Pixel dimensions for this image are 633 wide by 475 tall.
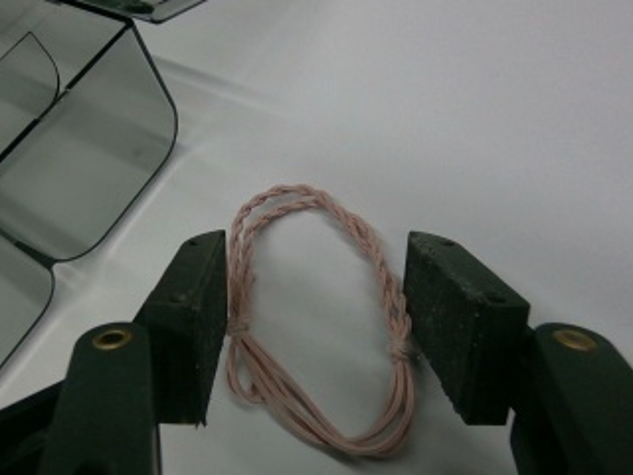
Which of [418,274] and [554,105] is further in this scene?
[554,105]

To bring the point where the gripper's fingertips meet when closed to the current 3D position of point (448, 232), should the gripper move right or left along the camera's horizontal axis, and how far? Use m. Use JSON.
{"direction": "right", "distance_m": 0.037}

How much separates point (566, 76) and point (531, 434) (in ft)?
0.389

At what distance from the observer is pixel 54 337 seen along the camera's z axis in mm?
118

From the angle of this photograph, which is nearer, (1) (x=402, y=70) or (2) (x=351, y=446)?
(2) (x=351, y=446)

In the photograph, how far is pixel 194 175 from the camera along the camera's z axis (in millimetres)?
138

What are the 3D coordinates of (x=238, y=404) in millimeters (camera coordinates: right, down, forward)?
(-20, 42, 106)

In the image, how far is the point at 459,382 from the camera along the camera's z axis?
2.85 inches

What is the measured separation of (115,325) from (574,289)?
10.6cm

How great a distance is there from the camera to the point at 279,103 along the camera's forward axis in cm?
14.8

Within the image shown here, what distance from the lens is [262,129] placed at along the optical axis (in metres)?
0.144

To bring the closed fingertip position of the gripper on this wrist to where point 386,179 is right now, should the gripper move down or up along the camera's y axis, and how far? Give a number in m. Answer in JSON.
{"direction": "up", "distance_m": 0.024}

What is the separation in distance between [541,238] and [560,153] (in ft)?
0.094

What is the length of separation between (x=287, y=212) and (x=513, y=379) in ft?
0.252

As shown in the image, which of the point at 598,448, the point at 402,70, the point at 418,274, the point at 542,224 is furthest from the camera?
the point at 402,70

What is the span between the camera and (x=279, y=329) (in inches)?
4.47

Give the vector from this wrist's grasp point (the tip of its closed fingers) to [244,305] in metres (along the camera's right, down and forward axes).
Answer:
(-0.019, 0.012, 0.003)

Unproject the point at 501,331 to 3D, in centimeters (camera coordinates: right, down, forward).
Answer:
(2.8, 1.4, 6.7)

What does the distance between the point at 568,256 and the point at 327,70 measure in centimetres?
9.5

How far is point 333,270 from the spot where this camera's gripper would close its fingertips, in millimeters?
9

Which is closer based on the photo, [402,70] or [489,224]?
[489,224]

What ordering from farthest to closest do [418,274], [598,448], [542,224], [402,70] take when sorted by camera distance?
[402,70] → [542,224] → [418,274] → [598,448]

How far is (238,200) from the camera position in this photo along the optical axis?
132 millimetres

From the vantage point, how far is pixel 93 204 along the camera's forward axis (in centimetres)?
13.5

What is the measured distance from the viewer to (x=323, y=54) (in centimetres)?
15.6

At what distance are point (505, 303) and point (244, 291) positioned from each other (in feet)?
0.231

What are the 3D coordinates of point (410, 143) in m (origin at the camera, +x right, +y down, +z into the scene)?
(0.029, -0.029, 0.135)
